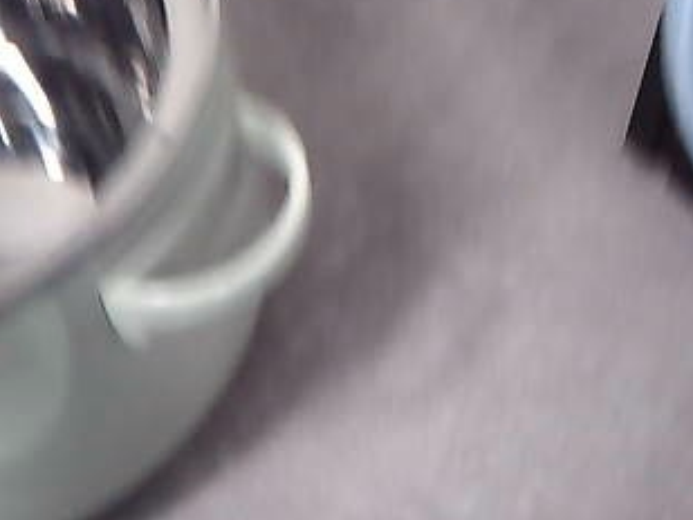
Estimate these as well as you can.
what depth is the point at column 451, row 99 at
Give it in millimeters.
463 mm
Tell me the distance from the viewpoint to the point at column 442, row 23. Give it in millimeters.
493 mm
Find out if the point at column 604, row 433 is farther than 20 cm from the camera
yep
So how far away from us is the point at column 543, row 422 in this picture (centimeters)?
36.8 cm
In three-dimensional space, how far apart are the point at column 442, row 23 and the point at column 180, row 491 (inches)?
10.2 in
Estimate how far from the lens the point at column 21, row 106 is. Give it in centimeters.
40.4 cm
